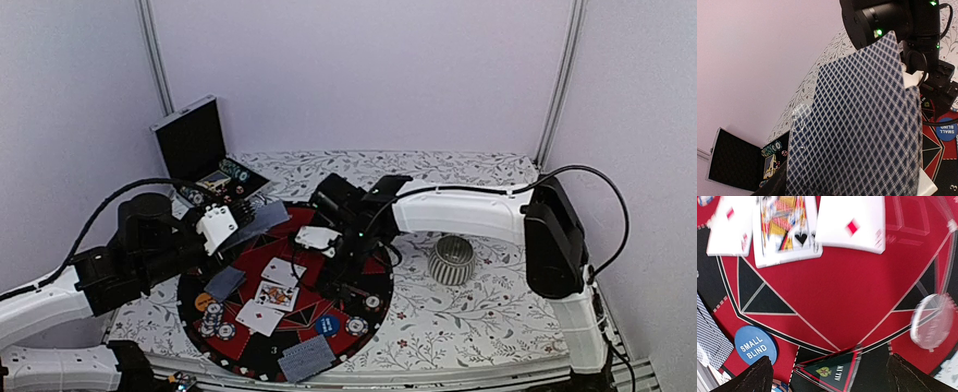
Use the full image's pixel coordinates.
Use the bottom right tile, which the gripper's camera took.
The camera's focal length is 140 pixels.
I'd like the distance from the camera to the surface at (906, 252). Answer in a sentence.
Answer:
The surface at (906, 252) lies at roughly 11.5 centimetres from the camera.
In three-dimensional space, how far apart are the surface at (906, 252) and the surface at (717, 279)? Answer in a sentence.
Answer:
The surface at (717, 279) lies at a distance from the surface at (906, 252) of about 19.0 centimetres.
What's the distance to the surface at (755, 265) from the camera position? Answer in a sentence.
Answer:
The picture puts the surface at (755, 265) at a depth of 11.3 centimetres.
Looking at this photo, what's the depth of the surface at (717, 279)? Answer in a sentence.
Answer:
The distance between the lens and the surface at (717, 279) is 11.3 centimetres.
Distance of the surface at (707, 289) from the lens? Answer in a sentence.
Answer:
In camera coordinates, the surface at (707, 289) has a depth of 11.3 centimetres.
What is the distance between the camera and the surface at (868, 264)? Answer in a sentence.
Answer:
Measured from the camera, the surface at (868, 264) is 11.5 centimetres away.
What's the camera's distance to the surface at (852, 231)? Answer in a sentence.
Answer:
Looking through the camera, the surface at (852, 231) is about 10.9 centimetres away.
